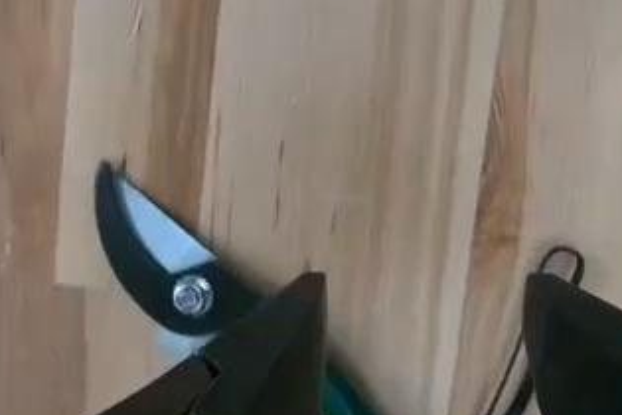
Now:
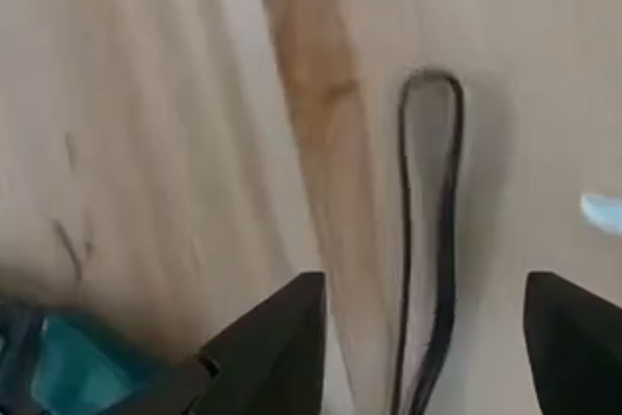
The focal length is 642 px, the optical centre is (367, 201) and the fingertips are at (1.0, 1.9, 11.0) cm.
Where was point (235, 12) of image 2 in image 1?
[461, 175]
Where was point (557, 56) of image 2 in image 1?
out of view
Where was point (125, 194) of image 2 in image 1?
[355, 257]
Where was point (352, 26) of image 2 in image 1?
[528, 204]
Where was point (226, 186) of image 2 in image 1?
[417, 276]
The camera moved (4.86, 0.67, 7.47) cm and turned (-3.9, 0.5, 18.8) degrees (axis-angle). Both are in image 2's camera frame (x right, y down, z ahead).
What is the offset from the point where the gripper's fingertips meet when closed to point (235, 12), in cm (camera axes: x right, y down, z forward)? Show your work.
Match in image 1: (461, 175)
Lens distortion: small
Without the rotation = (461, 175) rotated by (3.9, -0.5, -18.8) degrees = (435, 104)
Parallax in x = 435 - 235 = 200 px
Pixels from centre = 435 - 367 = 68 px
Depth = (focal length * move right - pixels from centre * move ahead) / parallax = (642 * 4.86 - 68 * 7.47) / 200 = (3120.12 - 507.96) / 200 = 2612.16 / 200 = 13.1 cm
Right of the camera = (x - centre x) * depth / focal length = (235 - 367) * 13.1 / 642 = -2.7 cm
Down from the camera = (y - centre y) * depth / focal length = (12 - 201) * 13.1 / 642 = -3.9 cm
From the fingertips = (right, down, depth) - fingertips = (-2.7, -3.9, 13.1) - (1.0, 1.9, 11.0) = (-3.7, -5.8, 2.1) cm
Is that point where the fingertips would close? no
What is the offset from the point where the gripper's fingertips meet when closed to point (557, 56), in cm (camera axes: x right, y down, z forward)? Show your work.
Match in image 1: out of view, so can't triangulate
Depth: about 13.8 cm
Right of the camera = (x - centre x) * depth / focal length = (557 - 367) * 13.8 / 642 = 4.1 cm
Down from the camera = (y - centre y) * depth / focal length = (56 - 201) * 13.8 / 642 = -3.1 cm
From the fingertips = (right, down, depth) - fingertips = (4.1, -3.1, 13.8) - (1.0, 1.9, 11.0) = (3.1, -5.0, 2.8) cm
Is that point where the fingertips would close? no
